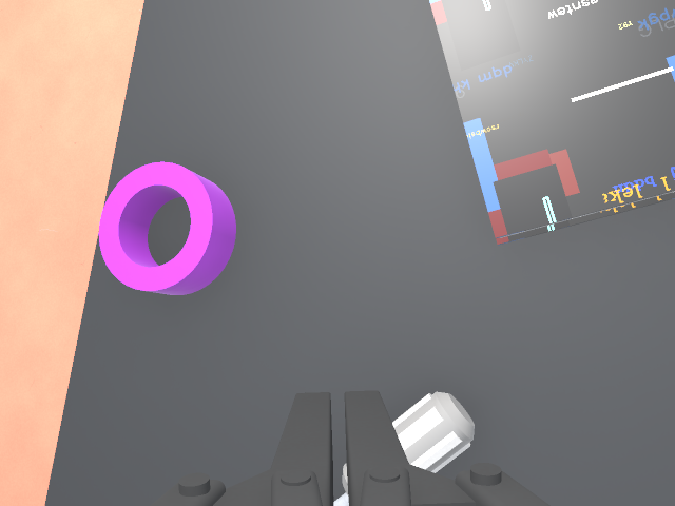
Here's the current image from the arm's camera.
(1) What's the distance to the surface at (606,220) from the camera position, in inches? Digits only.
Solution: 7.9
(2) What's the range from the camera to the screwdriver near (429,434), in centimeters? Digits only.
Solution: 18.9
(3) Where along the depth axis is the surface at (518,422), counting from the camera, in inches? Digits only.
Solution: 7.9
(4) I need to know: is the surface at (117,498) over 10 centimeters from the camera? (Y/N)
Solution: Y.
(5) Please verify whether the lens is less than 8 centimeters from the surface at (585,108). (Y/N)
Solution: N.
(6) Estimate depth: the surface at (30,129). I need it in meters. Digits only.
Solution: 0.285
